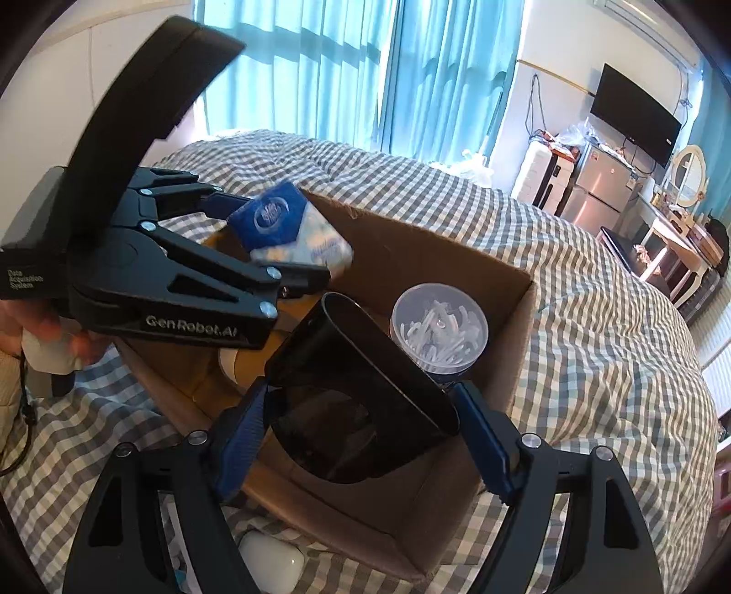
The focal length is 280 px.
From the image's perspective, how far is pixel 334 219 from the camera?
22.0 centimetres

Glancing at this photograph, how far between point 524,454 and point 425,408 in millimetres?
49

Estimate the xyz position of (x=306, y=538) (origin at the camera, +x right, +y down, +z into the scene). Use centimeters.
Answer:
(-4.0, 15.7, 14.1)

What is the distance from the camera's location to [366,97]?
5.218 ft

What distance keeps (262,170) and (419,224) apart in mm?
292

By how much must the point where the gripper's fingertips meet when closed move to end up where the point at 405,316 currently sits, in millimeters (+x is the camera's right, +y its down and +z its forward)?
(23, -31, 38)

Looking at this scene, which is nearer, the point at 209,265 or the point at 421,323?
the point at 209,265

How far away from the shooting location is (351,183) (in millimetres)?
418

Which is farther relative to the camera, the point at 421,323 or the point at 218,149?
the point at 218,149

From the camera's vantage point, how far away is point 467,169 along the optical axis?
135.5 centimetres

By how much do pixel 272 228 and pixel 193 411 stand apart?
0.491 feet

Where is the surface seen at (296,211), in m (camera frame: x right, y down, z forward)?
(-0.044, -0.061, 0.169)

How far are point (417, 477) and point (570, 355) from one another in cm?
19.3

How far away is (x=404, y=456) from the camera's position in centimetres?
9.8

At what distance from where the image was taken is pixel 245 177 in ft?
1.253

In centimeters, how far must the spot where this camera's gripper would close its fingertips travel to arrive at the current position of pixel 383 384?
4.0

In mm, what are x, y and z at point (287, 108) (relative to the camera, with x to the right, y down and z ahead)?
(-361, -923, 1036)

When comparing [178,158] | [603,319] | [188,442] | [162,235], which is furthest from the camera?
[178,158]

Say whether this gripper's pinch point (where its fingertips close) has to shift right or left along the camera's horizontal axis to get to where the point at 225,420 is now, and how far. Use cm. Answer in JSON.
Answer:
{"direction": "left", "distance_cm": 4.7}

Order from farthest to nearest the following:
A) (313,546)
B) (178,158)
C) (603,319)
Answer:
(178,158), (603,319), (313,546)

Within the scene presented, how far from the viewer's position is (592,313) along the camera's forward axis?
28.8 centimetres

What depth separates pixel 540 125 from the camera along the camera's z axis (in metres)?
1.359

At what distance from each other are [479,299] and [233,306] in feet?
0.545

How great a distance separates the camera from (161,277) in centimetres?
7.6

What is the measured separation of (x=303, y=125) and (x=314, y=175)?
1056 millimetres

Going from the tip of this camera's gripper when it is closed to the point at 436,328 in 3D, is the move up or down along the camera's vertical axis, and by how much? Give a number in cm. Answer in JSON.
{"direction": "up", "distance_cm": 2.4}
